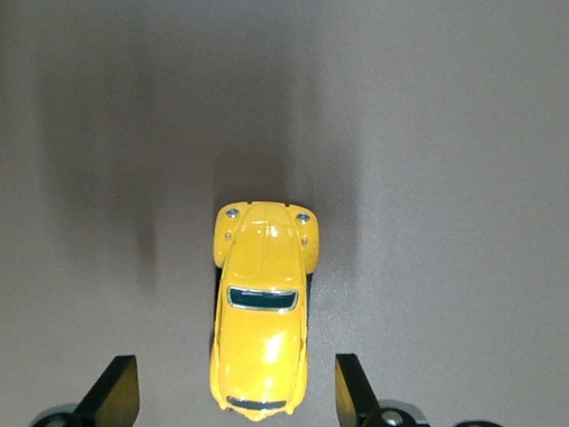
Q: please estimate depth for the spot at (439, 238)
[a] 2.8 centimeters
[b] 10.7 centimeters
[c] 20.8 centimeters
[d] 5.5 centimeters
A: c
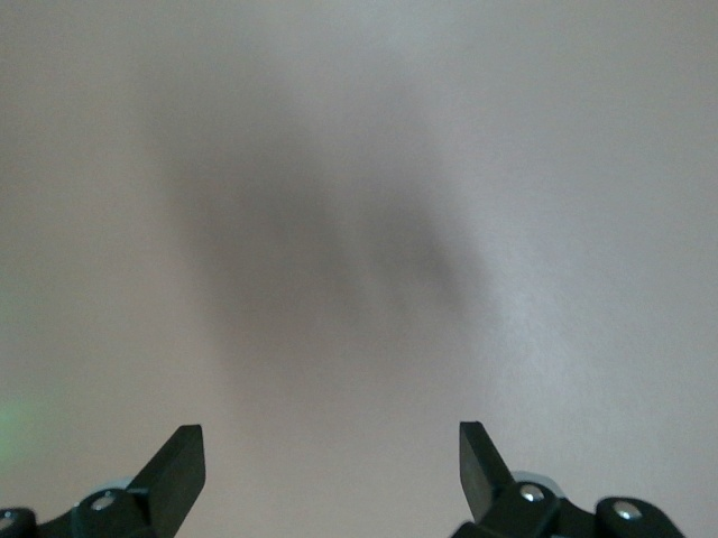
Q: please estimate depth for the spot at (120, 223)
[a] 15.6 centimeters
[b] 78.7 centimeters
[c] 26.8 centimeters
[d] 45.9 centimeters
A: d
